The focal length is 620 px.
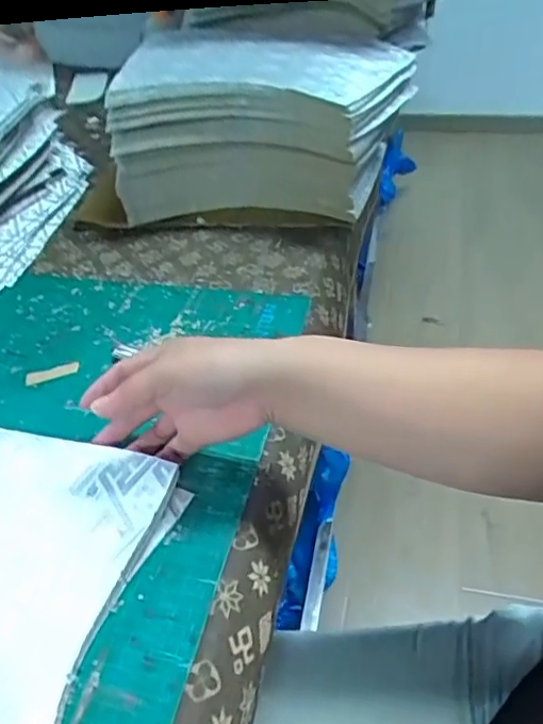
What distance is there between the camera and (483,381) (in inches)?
15.15

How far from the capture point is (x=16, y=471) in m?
0.45

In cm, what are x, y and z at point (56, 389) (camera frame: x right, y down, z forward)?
(-18.0, 2.3, 52.1)

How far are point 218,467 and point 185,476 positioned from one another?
0.080 ft

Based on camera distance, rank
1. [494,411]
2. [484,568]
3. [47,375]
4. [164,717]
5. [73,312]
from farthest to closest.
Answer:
[484,568] → [73,312] → [47,375] → [494,411] → [164,717]

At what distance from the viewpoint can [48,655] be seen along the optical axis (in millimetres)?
354

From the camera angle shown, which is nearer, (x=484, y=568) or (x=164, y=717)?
(x=164, y=717)

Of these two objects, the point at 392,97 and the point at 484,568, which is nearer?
the point at 392,97

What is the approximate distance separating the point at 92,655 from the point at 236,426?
0.16m

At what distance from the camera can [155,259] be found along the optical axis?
665 mm

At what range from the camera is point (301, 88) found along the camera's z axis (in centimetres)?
57.7

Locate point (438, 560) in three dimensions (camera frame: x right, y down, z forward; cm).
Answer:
(32.6, 38.8, 121.5)

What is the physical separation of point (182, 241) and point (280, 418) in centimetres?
35.6

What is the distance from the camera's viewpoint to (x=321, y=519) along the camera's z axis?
1106mm

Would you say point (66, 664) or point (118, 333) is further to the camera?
point (118, 333)

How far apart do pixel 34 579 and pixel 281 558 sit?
0.533 ft

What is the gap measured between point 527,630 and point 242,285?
15.46 inches

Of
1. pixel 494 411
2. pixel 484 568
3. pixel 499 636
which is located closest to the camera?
pixel 494 411

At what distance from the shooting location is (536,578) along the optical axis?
1.12 meters

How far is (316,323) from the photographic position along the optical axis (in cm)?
58.1

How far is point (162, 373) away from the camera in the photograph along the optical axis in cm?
37.9

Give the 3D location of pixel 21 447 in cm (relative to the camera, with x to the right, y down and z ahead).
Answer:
(-18.5, 6.3, 45.9)

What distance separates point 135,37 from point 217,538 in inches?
39.92
